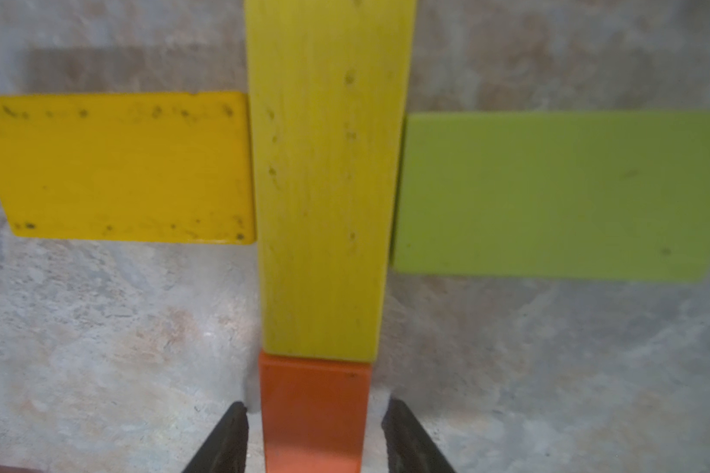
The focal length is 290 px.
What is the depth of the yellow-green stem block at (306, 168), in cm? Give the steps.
Actual size ~ 3.0 cm
Edge pixels: (253, 168), (398, 168)
Apparent size = 398 - 253 = 145 px
Distance from the camera = focal length * actual size / apparent size = 290 * 3.0 / 145 = 6.0 cm
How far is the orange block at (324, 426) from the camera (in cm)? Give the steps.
Actual size ~ 2.7 cm
Edge pixels: (263, 420), (364, 431)
Apparent size = sqrt((364 - 263)**2 + (431 - 420)**2) = 102 px
Distance from the camera = focal length * actual size / apparent size = 290 * 2.7 / 102 = 7.7 cm
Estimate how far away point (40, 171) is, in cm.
6.6
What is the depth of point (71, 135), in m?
0.06
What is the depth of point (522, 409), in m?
0.09
